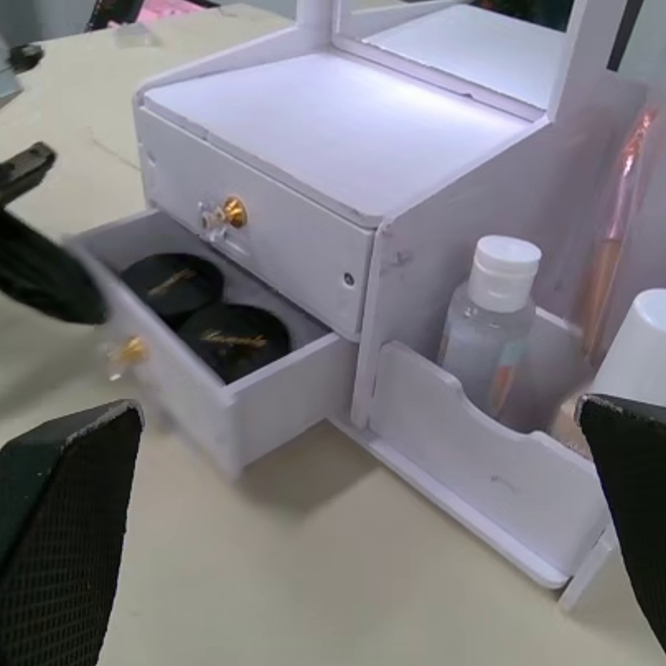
**In this image, is the white bottle cap located at (x=505, y=259) narrower than 32 mm? Answer yes or no.**
Yes.

**depth check: the white bottle cap located at (x=505, y=259) vs the drawer located at (x=244, y=419), which is farther**
The drawer.

**How far into the scene is the compact located at (x=178, y=284), counting from the camera?**
About 315 mm.

